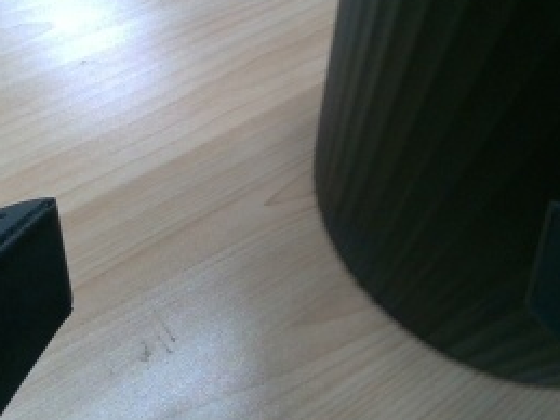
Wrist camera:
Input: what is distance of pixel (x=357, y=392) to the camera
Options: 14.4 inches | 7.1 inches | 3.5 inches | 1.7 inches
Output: 7.1 inches
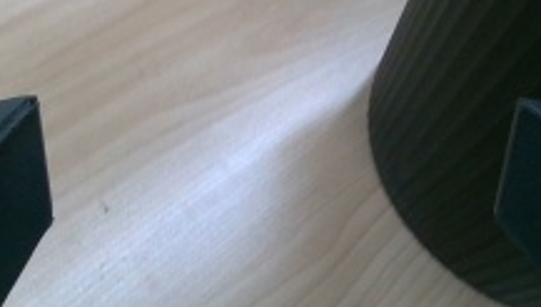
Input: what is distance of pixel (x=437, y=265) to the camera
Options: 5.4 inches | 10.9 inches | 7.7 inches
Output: 10.9 inches
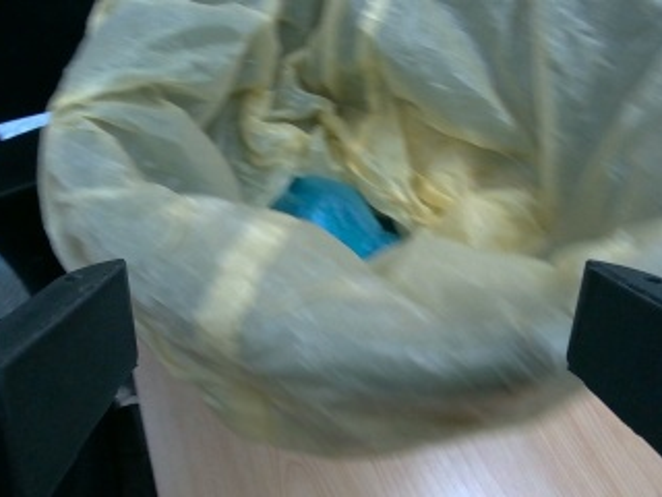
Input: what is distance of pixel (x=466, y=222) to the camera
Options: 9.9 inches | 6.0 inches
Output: 9.9 inches
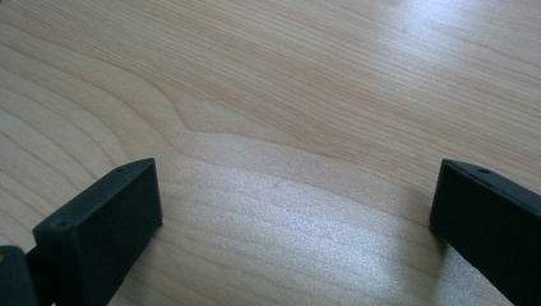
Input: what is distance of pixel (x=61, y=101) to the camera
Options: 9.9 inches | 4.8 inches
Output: 4.8 inches
